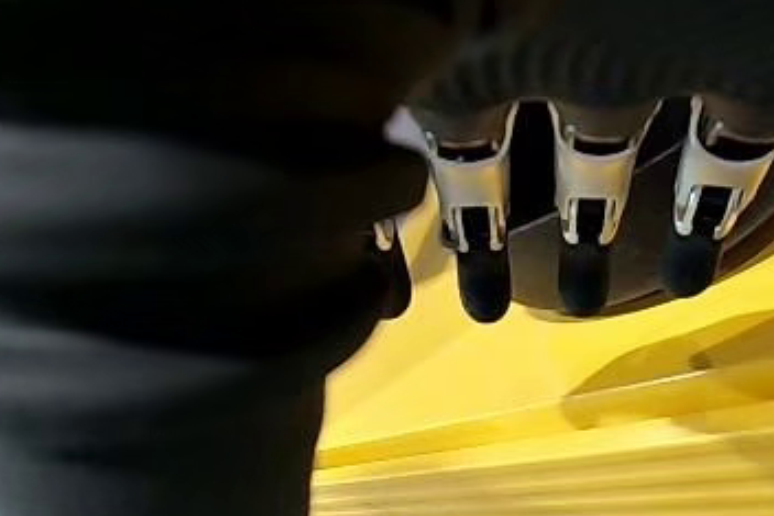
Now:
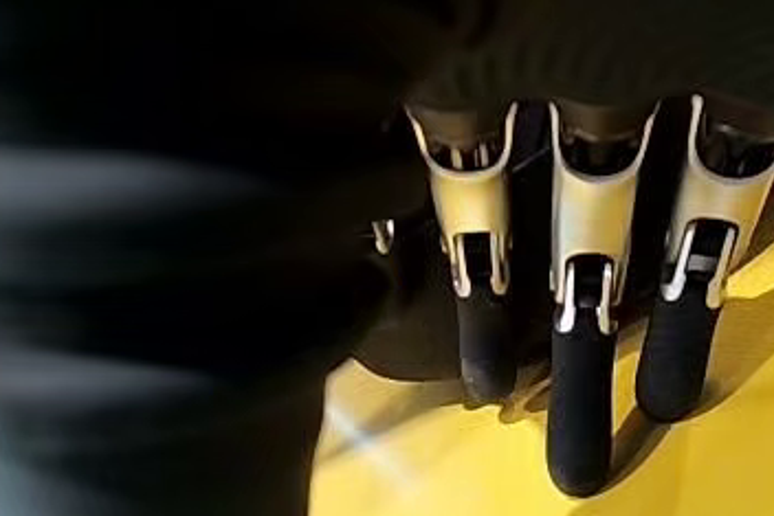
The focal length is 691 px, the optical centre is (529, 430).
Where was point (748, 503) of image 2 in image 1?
[676, 329]
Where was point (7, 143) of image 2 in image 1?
on the gripper
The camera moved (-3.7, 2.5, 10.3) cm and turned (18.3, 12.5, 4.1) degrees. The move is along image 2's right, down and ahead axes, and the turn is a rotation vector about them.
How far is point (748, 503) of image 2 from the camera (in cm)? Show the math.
Match in image 1: (676, 329)
Lens distortion: small
With the camera's turn undone = (676, 329) rotated by (-18.3, -12.5, -4.1) degrees = (523, 547)
Shift in x = 523 − 748 = -225 px
Pixels from centre = 523 − 529 = -6 px
Depth = (focal length × move right − pixels from centre × move ahead) / shift = (691 × (-3.7) − (-6) × 10.3) / (-225) = (-2556.7 − (-61.8)) / (-225) = -2494.9 / (-225) = 11.1 cm
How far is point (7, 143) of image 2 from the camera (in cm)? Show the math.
Match in image 1: it moves with the camera, so can't triangulate
Depth by eye ≈ 4.3 cm
